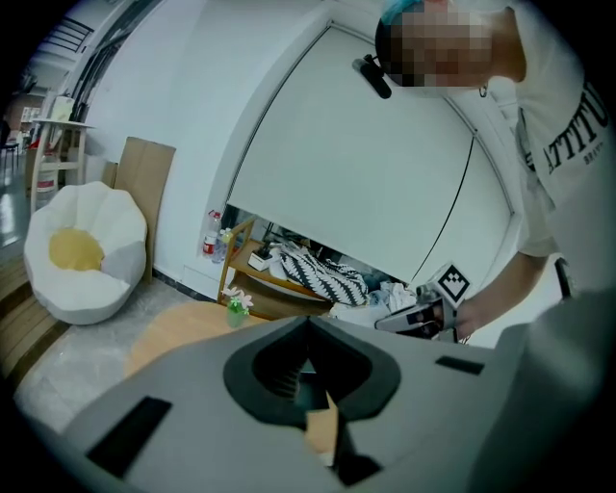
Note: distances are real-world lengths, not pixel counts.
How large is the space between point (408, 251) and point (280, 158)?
1292 mm

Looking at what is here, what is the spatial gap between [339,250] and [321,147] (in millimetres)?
758

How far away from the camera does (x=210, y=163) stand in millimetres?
654

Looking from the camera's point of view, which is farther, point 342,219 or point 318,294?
point 342,219

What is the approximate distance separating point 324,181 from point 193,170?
827mm

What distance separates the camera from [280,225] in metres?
1.024

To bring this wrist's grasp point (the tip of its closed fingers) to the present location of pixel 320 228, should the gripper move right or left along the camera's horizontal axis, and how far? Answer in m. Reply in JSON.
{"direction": "right", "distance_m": 0.071}

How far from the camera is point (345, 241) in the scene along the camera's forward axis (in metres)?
1.095

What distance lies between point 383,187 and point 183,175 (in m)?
1.345

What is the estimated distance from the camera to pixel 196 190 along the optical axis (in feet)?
2.276

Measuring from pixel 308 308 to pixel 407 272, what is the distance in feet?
3.390

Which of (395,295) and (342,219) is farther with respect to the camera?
(395,295)

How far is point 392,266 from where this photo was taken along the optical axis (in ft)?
3.954

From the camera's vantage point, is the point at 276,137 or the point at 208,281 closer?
the point at 276,137

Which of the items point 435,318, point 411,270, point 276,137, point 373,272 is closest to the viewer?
point 435,318

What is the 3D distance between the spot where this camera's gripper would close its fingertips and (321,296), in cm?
48.7

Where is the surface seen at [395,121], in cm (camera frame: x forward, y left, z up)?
(80.3, -64.1, 94.0)

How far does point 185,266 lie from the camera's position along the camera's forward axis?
84.8 cm

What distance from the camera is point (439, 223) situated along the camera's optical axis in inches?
43.06

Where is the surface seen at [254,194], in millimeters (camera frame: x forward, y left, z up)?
(938, 385, 353)

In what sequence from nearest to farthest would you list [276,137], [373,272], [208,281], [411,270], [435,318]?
[435,318], [276,137], [208,281], [411,270], [373,272]

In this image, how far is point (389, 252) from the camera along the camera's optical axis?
1156 mm

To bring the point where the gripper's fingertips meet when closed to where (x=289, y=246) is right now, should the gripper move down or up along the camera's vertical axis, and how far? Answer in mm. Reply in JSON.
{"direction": "up", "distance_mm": 52}

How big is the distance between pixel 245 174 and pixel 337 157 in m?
0.635

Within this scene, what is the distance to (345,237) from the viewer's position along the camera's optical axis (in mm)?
1083

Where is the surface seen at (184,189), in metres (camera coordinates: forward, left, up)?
(0.683, 0.762, 0.344)

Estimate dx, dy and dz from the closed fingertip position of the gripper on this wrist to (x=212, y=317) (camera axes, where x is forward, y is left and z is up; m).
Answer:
(0.374, 0.401, -0.234)
